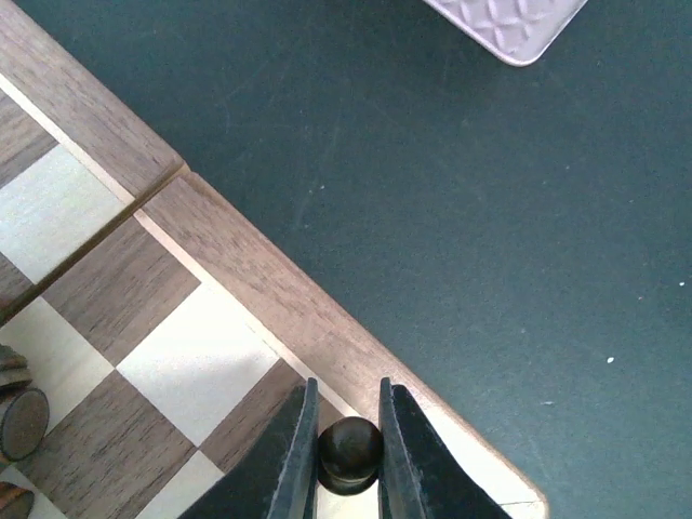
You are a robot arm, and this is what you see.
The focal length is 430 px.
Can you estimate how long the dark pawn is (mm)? 14mm
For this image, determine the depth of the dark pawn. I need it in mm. 72mm
